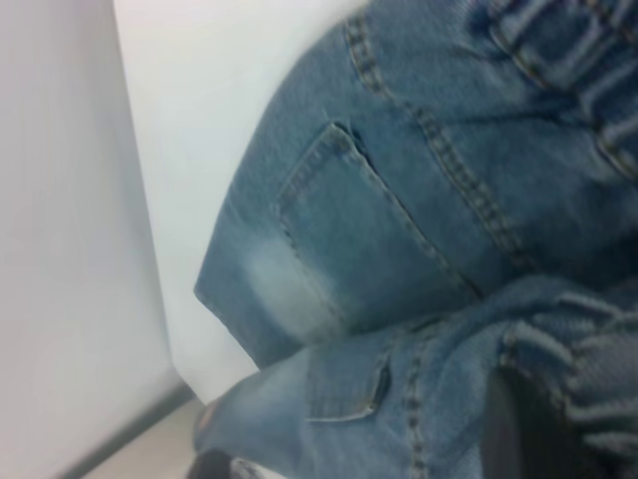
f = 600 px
Distance, the spot at (289, 160) to the spot at (88, 139) in centimeters? Digits only. 21.3
Distance, the spot at (276, 102) to the back pocket near (350, 239) in centimeters? Digits only. 7.2
Distance, the spot at (560, 194) to the spot at (385, 223) in centimeters? Digits only. 8.6
Distance, the spot at (155, 296) to the spot at (162, 44) in centimeters? Digits only. 42.6
